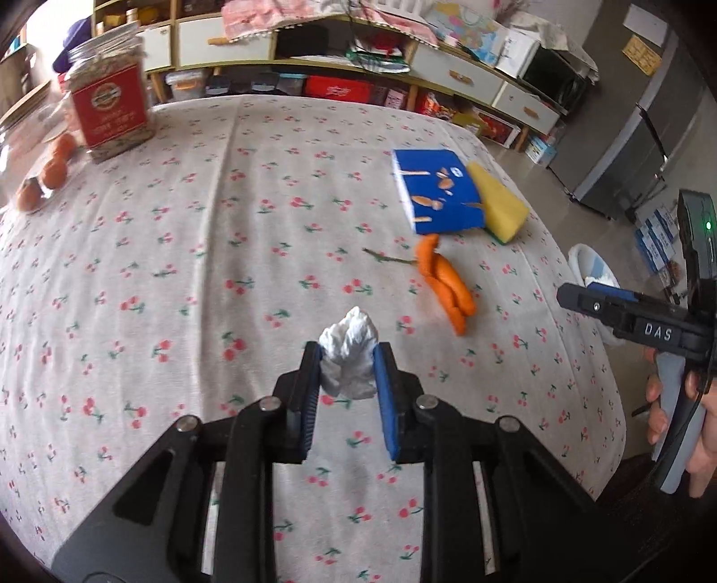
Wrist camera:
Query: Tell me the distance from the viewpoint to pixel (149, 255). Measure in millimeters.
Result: 158
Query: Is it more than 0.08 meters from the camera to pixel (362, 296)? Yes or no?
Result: Yes
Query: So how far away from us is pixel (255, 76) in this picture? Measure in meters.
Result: 0.802
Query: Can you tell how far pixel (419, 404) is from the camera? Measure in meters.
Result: 0.074
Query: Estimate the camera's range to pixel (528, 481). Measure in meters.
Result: 0.041
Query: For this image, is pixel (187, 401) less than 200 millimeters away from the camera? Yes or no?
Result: Yes
